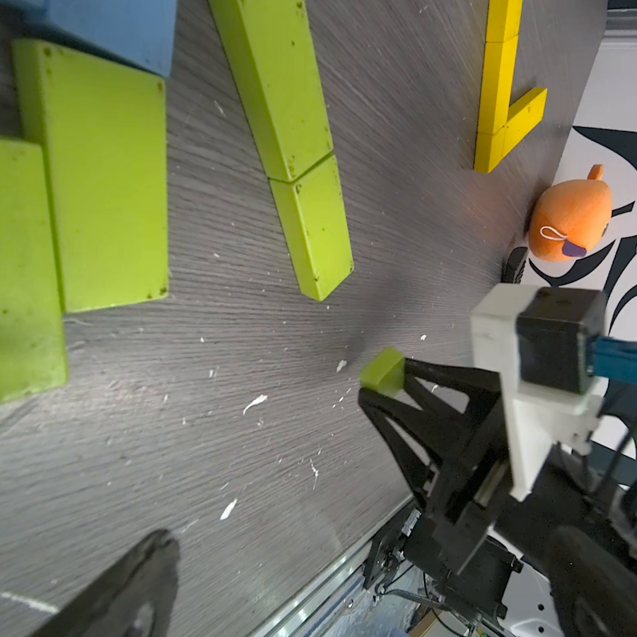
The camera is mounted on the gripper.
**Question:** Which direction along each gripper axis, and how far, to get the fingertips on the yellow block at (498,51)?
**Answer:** Right by 105 mm, up by 133 mm and forward by 282 mm.

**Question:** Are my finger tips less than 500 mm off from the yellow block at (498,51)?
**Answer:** Yep.

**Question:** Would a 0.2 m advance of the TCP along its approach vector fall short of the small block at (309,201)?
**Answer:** Nope.

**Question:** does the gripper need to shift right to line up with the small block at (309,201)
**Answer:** Nope.

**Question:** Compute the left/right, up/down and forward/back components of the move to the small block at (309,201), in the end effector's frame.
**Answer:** Left by 20 mm, up by 61 mm and forward by 111 mm.

